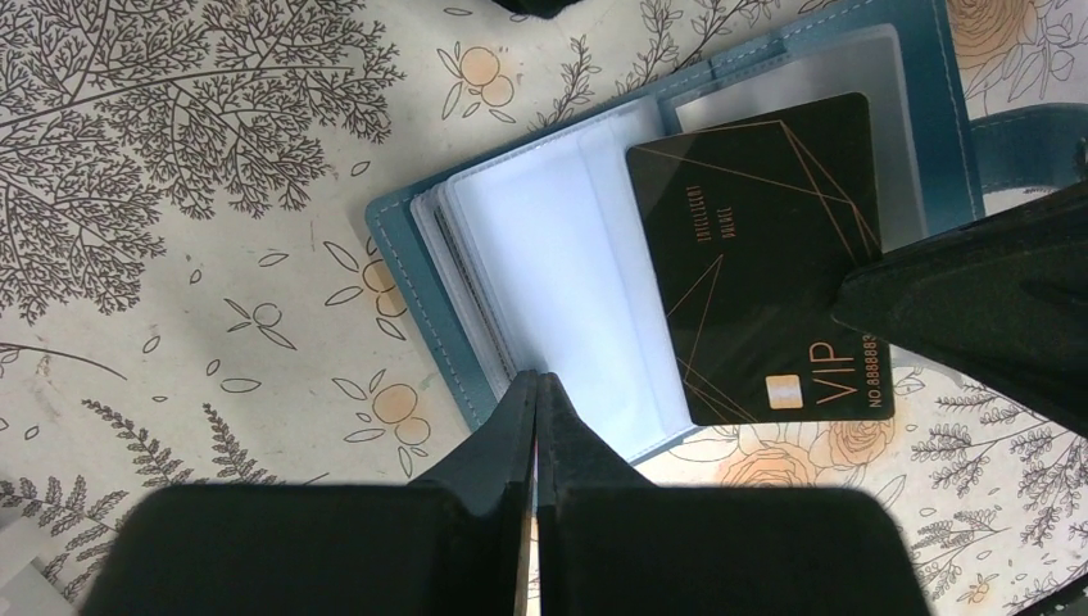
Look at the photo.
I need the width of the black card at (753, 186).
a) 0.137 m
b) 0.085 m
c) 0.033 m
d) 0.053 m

d

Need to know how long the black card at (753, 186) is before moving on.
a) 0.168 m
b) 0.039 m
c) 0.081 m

c

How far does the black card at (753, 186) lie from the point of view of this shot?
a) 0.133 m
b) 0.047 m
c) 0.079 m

a

